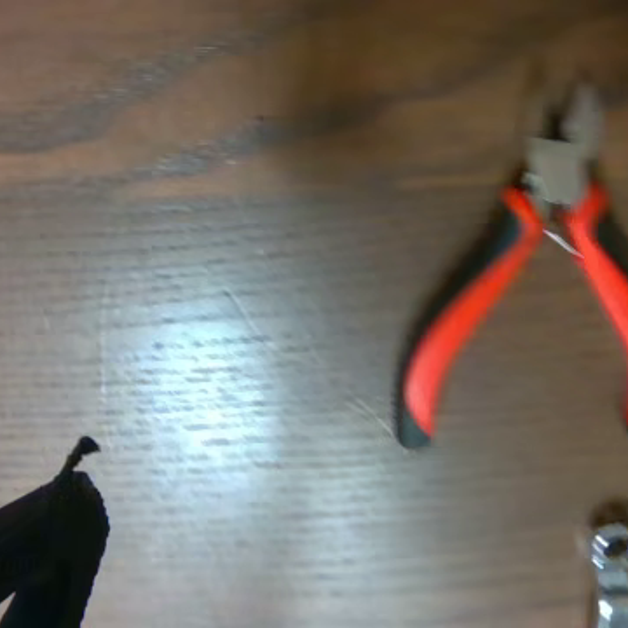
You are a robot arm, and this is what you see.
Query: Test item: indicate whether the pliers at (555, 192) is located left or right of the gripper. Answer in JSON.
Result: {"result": "right"}
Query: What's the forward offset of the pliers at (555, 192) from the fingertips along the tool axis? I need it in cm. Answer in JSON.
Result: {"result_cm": 7.0}
